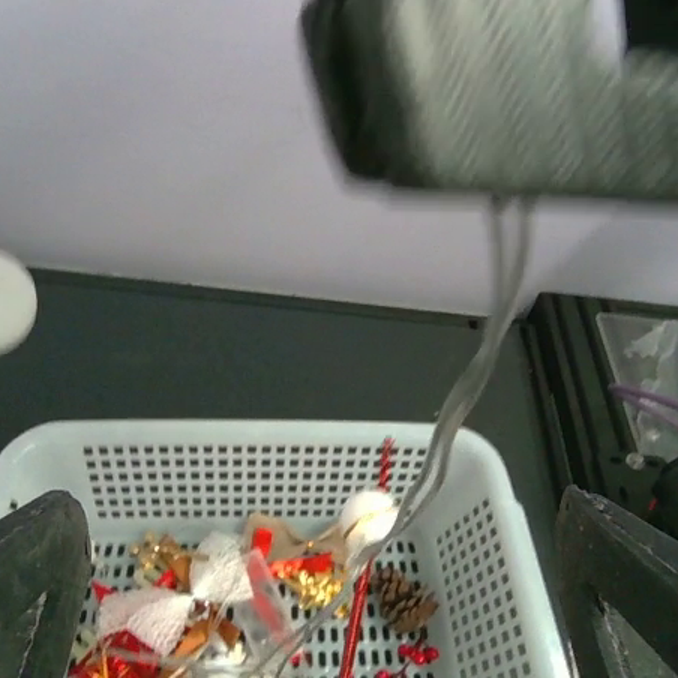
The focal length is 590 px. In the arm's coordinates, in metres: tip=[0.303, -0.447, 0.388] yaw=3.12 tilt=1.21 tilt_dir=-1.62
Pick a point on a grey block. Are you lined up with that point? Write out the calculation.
Grey block: at (485, 78)
Going straight down, the gripper lands at: (325, 525)
Error right in the picture: about 0.003 m
Error up in the picture: about -0.007 m (measured in the arm's xy plane; from this camera angle, the point appears above the landing spot)
Picture right, in the arm's axes = (cos(yaw), sin(yaw)) = (cos(3.12), sin(3.12)) = (-1.000, 0.022)
Picture up, in the arm's axes = (-sin(yaw), cos(yaw)) = (-0.022, -1.000)
Move = error right * picture right + error up * picture up = 0.003 * (-1.000, 0.022) + (-0.007) * (-0.022, -1.000) = (-0.003, 0.007) m
Goal = tip + move = (0.303, -0.447) + (-0.003, 0.007) = (0.300, -0.440) m
Length of the move = sqrt((-0.003)^2 + 0.007^2) = 0.008 m
Lined up (within 0.02 m)? 0.008 < 0.02, so yes
